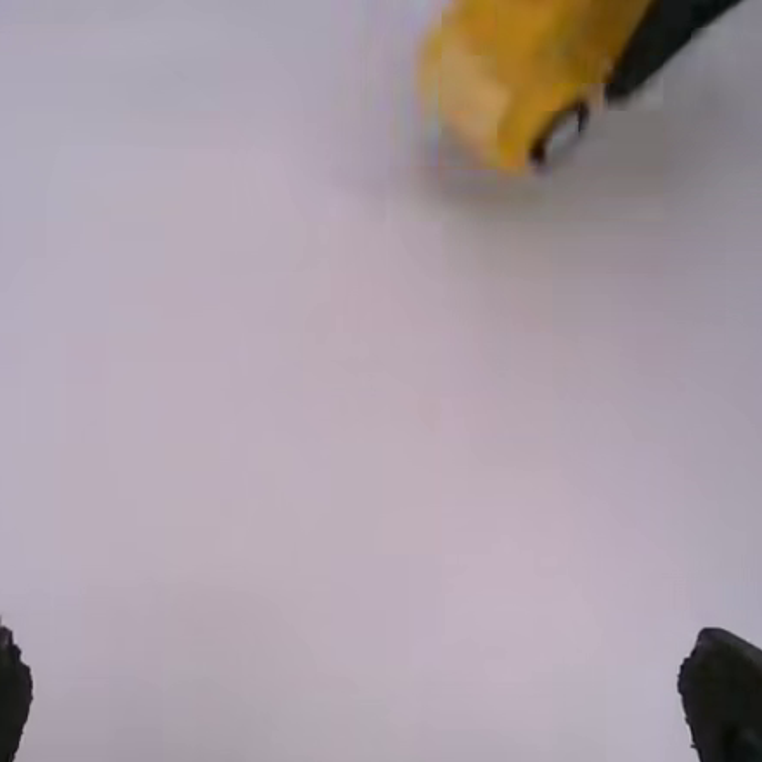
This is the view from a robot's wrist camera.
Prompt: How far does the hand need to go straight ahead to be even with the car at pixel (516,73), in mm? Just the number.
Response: 178

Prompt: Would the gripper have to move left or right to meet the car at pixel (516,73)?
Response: right

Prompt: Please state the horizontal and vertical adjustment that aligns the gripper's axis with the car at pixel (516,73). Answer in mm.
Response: right by 56, up by 78

